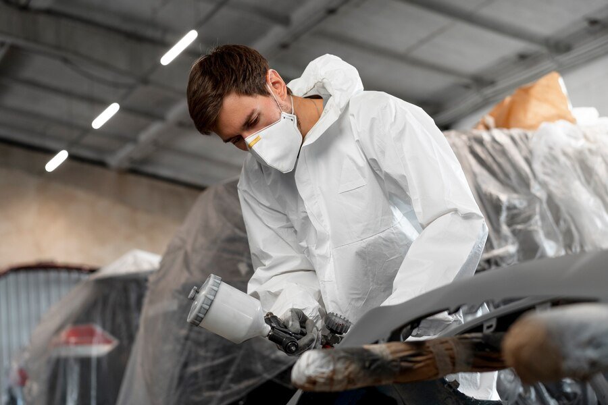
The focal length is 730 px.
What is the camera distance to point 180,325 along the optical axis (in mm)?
3418

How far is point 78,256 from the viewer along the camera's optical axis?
407 inches

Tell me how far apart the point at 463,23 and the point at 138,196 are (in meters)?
6.04

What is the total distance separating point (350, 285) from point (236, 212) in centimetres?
168

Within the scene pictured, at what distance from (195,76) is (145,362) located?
76.6 inches

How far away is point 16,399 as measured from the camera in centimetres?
561

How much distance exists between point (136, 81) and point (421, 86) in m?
3.17

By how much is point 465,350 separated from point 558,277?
232mm

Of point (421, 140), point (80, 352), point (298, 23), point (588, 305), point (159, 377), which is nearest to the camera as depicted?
point (588, 305)

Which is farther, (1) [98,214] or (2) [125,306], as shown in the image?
(1) [98,214]

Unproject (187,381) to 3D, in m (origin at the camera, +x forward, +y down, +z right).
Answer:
(3.32, 0.81, -0.53)

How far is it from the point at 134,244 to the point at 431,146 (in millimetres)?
9692

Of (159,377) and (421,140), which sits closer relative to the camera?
(421,140)

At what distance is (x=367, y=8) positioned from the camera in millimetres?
6609

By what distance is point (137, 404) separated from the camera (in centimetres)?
342

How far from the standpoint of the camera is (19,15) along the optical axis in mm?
7023

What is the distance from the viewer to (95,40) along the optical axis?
7.35 meters

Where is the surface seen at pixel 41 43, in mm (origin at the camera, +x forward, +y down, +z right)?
(7066, -1545, -2549)

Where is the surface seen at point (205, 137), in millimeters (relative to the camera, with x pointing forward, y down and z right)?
(9219, -826, -1254)

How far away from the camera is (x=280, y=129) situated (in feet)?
6.38

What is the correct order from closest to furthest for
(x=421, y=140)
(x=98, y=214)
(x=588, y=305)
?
(x=588, y=305)
(x=421, y=140)
(x=98, y=214)

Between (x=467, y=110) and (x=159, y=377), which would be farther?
(x=467, y=110)

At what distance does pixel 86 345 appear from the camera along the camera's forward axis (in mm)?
5211
